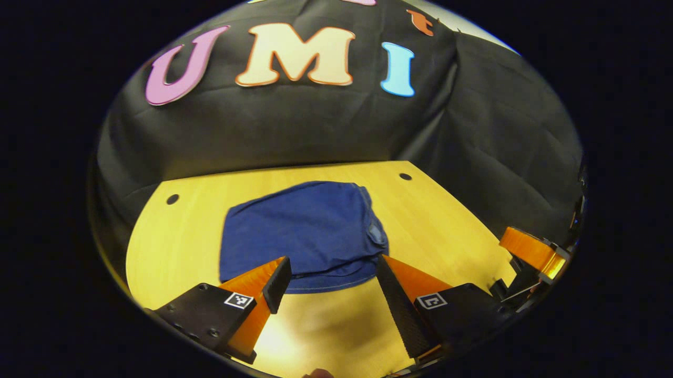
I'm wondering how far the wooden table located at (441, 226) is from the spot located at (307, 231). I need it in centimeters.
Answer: About 37.0cm
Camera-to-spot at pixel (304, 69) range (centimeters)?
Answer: About 32.8cm
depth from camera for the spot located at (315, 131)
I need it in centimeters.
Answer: About 47.5cm
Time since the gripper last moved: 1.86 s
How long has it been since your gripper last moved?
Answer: 1.86 s
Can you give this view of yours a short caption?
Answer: Gripper over folded fabric on a table
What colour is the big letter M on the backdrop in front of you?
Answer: Cream with an orange edge
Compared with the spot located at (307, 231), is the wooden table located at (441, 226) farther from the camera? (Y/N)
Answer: Y
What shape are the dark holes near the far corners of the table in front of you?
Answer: Round
